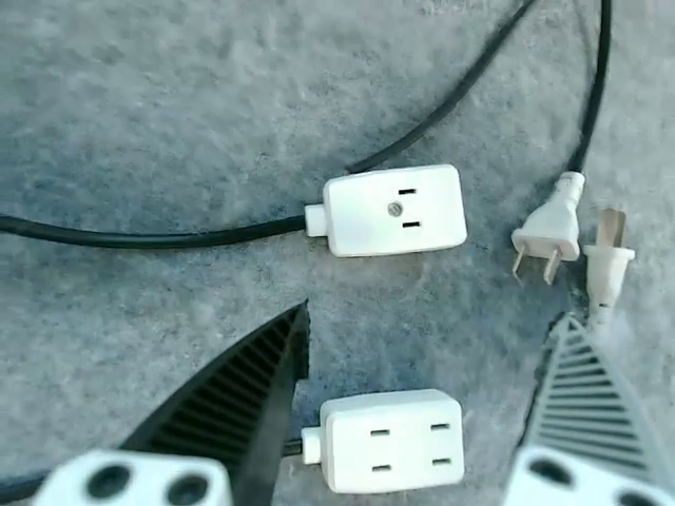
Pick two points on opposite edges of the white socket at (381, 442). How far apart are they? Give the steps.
Real size ≈ 5.6 cm
Endpoints: (302, 448), (462, 436)
Size in pixels = √((462 − 302)² + (448 − 436)²) = 160 px
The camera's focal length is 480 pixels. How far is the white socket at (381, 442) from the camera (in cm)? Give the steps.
Depth = focal length × real size ÷ size in pixels = 480 × 5.6 ÷ 160 = 16.8 cm
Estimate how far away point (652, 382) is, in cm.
18.1
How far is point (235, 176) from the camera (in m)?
0.21
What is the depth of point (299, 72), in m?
0.22
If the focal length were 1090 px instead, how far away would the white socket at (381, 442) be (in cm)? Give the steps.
Depth = focal length × real size ÷ size in pixels = 1090 × 5.6 ÷ 160 = 38.1 cm
